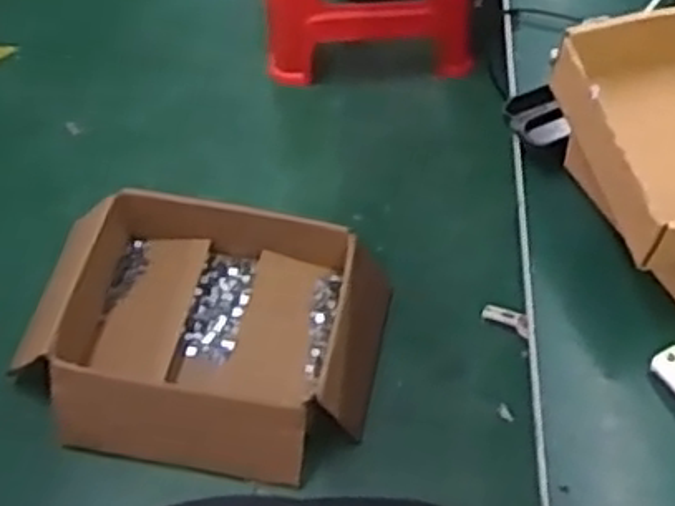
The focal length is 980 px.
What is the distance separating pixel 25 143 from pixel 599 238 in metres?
1.130

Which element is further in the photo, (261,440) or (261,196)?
(261,196)

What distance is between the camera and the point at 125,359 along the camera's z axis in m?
1.409

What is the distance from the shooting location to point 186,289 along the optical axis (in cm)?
147.4

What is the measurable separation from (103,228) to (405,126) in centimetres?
51.4

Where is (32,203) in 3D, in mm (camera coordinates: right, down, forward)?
(-437, -73, 1481)

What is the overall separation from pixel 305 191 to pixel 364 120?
0.162 metres

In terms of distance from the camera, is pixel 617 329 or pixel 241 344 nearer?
pixel 617 329

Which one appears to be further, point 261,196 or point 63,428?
point 261,196

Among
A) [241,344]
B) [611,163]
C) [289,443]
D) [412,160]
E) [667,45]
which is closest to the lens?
[611,163]

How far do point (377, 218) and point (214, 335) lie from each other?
320 millimetres

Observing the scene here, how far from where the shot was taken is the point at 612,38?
0.658m

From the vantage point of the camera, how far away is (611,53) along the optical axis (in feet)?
2.179

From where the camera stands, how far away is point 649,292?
0.663m

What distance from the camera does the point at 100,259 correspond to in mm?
1425

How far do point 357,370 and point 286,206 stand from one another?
34.7 centimetres

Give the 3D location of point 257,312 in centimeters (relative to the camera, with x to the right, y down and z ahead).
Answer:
(-11.5, 8.7, 147.1)

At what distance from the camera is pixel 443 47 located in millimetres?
1617

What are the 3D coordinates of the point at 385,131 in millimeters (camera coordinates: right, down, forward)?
(81, -203, 1641)

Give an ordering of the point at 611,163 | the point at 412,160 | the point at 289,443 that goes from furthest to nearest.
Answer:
the point at 412,160
the point at 289,443
the point at 611,163

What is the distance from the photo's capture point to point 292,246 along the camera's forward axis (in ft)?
4.897

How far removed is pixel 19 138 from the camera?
1.591 metres

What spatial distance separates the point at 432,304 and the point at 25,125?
70.8cm
